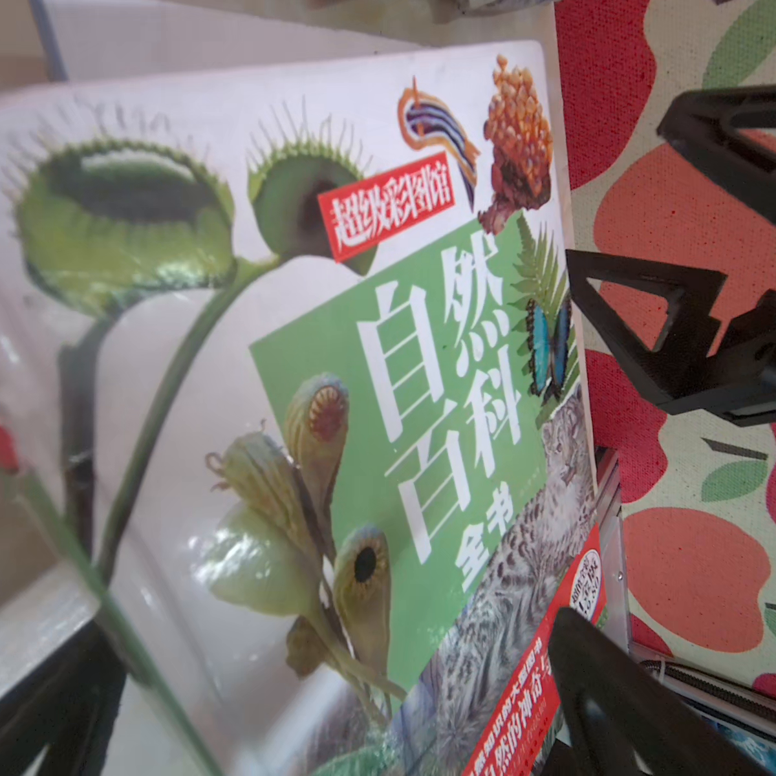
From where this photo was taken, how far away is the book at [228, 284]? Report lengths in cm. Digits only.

7.8

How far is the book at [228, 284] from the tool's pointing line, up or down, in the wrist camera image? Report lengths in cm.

up by 6.7

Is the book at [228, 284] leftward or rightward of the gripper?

left

